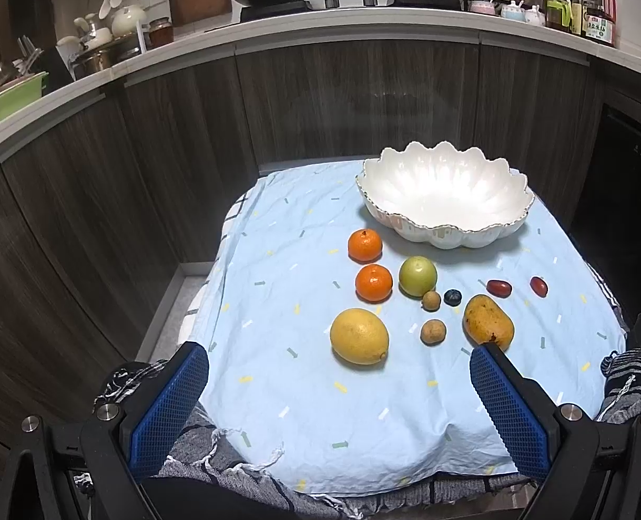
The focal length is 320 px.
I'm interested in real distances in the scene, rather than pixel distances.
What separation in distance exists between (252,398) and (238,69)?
72.4 cm

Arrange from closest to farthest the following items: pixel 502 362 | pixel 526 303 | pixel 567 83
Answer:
pixel 502 362
pixel 526 303
pixel 567 83

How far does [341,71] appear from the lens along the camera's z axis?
26.44 inches

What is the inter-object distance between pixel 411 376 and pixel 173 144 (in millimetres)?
854

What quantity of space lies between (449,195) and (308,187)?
268 mm

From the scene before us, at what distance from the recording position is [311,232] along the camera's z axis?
0.506 m

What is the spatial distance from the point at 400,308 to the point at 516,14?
1.047 meters

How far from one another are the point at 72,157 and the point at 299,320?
0.684m

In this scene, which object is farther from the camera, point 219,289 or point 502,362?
point 219,289

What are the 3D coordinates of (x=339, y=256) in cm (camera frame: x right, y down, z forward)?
(2.8, -0.6, 46.2)

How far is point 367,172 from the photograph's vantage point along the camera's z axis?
1.731ft

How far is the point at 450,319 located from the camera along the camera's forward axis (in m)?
0.352

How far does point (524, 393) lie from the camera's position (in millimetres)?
71

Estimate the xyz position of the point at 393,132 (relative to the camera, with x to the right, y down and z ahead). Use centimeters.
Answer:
(18.5, -32.7, 76.9)

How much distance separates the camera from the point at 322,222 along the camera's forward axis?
20.70 inches

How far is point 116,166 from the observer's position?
757 millimetres

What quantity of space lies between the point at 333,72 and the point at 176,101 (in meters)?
0.423

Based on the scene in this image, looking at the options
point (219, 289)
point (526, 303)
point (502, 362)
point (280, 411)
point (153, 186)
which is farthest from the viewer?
point (153, 186)

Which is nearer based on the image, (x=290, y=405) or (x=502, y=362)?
(x=502, y=362)

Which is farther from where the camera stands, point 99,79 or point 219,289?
point 99,79

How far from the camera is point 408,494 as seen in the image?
256 mm

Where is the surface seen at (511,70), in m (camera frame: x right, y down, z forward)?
(0.476, -0.478, 0.605)

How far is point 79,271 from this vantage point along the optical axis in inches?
24.48
